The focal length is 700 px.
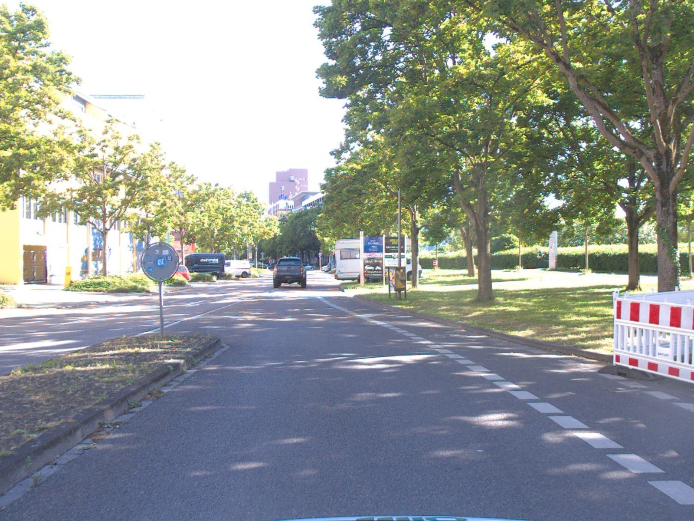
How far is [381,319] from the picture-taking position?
19.8 m

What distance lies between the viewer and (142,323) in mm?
18607

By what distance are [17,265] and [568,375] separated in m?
43.0

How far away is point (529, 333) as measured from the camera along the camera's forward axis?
1501cm

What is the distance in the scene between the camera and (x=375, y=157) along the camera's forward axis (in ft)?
123

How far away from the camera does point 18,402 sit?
6969 mm

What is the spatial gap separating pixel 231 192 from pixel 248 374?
217 ft

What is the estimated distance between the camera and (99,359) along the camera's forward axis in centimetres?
1000

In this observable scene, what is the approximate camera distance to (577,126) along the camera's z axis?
112 feet

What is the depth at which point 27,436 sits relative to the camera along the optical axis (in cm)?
572

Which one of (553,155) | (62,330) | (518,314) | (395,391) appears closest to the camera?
(395,391)

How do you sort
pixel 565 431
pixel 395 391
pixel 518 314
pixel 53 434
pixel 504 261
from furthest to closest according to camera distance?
pixel 504 261
pixel 518 314
pixel 395 391
pixel 565 431
pixel 53 434

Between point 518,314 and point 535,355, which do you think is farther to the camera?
point 518,314

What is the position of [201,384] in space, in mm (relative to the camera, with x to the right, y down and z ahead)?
(-1819, 1470, 8838)

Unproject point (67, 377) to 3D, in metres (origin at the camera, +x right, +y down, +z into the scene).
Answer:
(-3.33, 1.32, 8.51)

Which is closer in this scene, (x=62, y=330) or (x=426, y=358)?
(x=426, y=358)

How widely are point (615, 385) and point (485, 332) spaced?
683 centimetres

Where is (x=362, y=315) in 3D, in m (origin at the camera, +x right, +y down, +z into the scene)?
(0.48, 1.58, 21.04)

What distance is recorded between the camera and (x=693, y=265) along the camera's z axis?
41.9 meters

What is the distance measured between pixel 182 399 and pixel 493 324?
1048cm

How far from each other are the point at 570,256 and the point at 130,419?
52.7 meters

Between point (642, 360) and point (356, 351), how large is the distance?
475cm

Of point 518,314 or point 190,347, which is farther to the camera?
point 518,314
